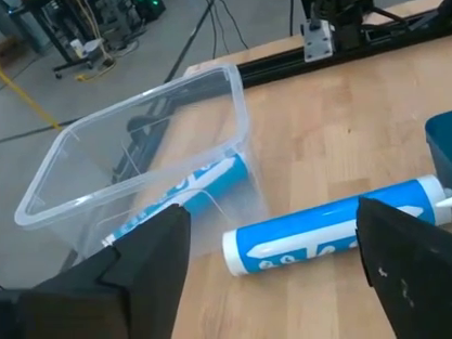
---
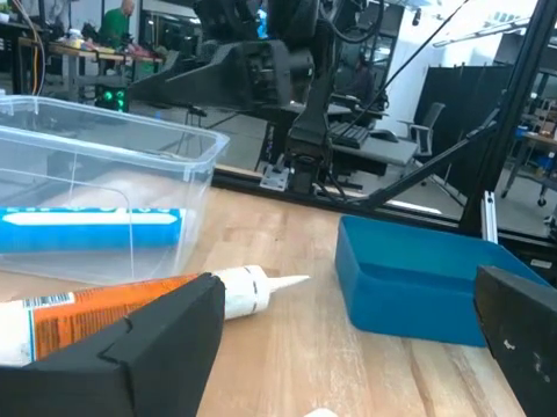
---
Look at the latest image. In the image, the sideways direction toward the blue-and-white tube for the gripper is left.
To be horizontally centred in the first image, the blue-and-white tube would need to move left.
